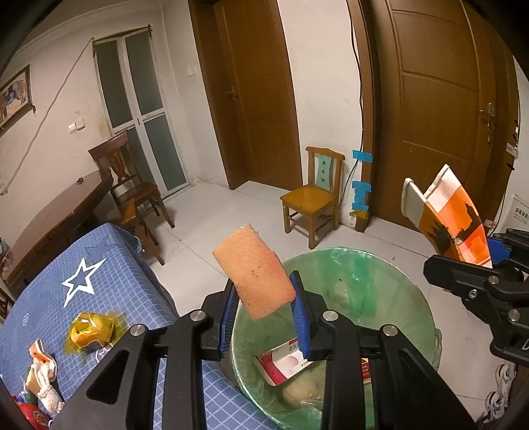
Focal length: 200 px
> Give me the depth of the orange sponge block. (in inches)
~3.9 in
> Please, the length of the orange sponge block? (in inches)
~1.8 in
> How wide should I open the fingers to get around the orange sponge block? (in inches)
~1.0 in
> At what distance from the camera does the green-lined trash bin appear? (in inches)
~7.8 in
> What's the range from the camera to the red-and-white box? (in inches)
~9.6 in
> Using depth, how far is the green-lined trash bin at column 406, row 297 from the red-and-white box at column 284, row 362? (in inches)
~7.5 in
